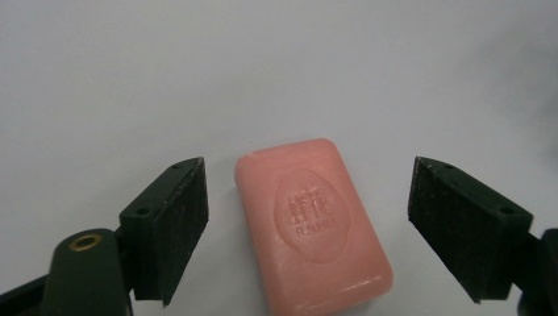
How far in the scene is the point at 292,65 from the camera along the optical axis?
0.691 ft

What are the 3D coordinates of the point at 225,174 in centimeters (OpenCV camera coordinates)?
(-3.0, 0.9, 16.1)

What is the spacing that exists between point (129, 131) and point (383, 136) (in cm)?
15.8

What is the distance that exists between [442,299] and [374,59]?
0.168 metres

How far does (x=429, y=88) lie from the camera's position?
21.2 cm

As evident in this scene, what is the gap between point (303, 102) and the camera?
19.4cm

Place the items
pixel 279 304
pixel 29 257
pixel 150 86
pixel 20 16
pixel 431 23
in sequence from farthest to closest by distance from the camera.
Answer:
1. pixel 431 23
2. pixel 20 16
3. pixel 150 86
4. pixel 29 257
5. pixel 279 304

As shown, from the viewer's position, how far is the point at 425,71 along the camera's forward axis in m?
0.221

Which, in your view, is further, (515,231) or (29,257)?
(29,257)

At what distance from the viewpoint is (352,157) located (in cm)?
17.5

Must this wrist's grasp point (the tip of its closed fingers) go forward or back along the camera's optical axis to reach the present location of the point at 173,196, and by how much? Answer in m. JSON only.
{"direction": "back", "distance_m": 0.039}

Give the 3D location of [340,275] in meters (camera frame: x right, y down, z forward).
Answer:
(0.024, 0.047, 0.113)

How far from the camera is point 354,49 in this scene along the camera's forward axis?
226 millimetres

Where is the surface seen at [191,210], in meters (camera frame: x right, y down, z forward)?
(-0.026, 0.015, 0.085)

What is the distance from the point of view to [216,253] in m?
0.140

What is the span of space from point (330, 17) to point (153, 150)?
0.183 m

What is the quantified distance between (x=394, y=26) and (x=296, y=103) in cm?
12.8

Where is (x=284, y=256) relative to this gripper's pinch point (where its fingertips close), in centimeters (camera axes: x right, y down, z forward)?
(-0.7, 3.2, 0.1)

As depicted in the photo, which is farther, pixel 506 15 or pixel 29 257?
pixel 506 15

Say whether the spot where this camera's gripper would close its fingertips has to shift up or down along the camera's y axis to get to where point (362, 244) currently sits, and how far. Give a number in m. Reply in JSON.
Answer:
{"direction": "down", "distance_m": 0.029}

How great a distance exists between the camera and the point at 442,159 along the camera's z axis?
0.180 metres

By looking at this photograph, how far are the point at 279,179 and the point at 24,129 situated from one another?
0.153 metres

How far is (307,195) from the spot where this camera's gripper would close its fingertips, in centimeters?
1.8

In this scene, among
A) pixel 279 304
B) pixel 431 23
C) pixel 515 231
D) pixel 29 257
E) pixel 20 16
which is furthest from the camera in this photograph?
pixel 431 23

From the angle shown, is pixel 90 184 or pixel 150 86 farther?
pixel 150 86

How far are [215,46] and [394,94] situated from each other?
0.446 feet

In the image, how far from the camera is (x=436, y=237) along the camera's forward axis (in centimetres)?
8.6
